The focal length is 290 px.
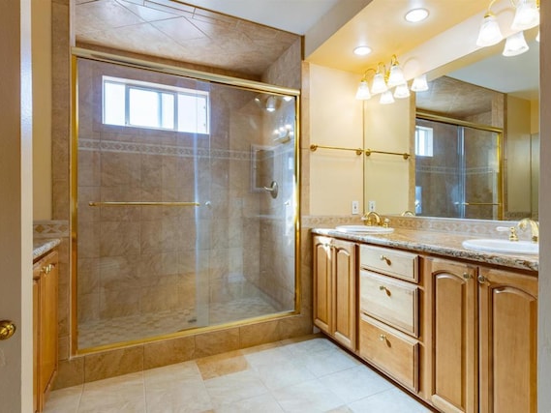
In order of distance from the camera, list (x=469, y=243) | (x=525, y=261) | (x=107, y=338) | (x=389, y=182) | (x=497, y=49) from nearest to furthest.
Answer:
(x=525, y=261) < (x=469, y=243) < (x=497, y=49) < (x=107, y=338) < (x=389, y=182)

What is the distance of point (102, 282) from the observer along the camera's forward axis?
270cm

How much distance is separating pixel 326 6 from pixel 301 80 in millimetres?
550

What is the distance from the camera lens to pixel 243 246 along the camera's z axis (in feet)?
10.3

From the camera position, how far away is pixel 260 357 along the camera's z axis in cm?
208

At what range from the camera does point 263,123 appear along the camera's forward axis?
297 centimetres

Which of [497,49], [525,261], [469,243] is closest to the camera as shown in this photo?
[525,261]

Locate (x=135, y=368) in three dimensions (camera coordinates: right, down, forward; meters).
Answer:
(-0.91, 1.05, 1.90)

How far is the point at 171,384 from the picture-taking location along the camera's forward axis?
1.75 metres

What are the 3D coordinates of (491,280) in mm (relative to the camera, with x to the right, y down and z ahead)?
(859, 293, 1173)

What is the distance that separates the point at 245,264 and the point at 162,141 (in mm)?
1504

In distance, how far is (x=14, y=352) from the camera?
60 cm

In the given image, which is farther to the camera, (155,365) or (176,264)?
(176,264)

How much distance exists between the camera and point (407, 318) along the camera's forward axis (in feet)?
5.12

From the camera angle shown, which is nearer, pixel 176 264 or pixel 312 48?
pixel 312 48

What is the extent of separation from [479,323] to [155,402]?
5.38 ft

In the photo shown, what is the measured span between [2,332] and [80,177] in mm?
2326

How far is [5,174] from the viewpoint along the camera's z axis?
578 millimetres

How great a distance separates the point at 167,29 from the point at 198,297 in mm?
2334

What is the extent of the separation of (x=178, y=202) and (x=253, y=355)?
159cm

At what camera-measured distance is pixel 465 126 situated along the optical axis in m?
1.97

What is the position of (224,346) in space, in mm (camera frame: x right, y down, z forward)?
(-377, 1029, 2155)
